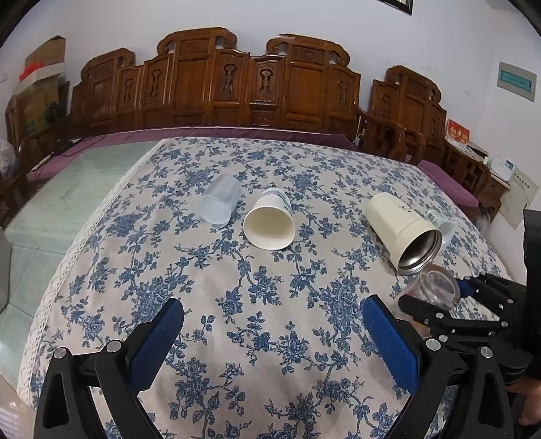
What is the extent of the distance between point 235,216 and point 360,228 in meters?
0.23

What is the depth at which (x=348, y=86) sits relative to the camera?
46.58 inches

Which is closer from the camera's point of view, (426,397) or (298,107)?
(426,397)

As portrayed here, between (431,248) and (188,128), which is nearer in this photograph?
(431,248)

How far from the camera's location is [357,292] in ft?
0.89

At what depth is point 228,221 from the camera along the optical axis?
34.6cm

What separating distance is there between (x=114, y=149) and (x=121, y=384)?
0.83 meters

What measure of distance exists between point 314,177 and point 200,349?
44.3cm

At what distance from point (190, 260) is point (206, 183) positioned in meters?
0.21

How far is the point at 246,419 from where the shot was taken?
0.456 feet

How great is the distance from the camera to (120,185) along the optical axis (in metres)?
0.42

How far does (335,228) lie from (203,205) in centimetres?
22.4

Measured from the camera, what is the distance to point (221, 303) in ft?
0.79

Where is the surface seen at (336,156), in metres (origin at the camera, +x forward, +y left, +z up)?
(0.667, -0.208, 0.201)

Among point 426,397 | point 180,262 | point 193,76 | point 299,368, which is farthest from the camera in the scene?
point 193,76

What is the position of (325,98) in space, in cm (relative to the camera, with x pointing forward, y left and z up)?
(121.9, -33.7, 76.3)

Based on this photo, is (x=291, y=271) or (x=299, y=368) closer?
(x=299, y=368)

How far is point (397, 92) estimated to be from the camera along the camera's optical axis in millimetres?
1181

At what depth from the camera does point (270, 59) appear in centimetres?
110.9

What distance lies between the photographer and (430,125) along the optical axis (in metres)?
1.26

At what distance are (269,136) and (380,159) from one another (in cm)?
60.2

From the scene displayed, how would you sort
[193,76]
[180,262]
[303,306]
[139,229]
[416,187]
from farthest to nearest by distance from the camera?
[193,76] > [416,187] > [139,229] > [180,262] > [303,306]

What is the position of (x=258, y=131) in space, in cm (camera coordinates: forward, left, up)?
(116.9, 6.6, 48.9)
